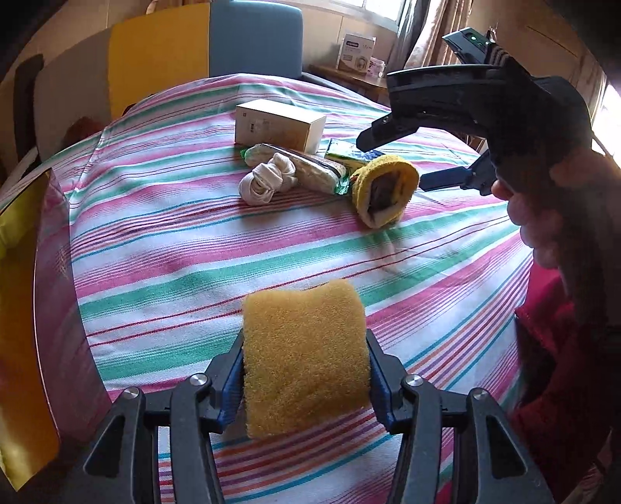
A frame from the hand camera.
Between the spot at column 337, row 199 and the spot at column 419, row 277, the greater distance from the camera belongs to the spot at column 337, row 199.
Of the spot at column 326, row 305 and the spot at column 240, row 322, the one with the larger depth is the spot at column 240, row 322.
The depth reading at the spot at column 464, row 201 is 27.8 centimeters.
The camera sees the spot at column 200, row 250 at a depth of 15.7 centimeters.
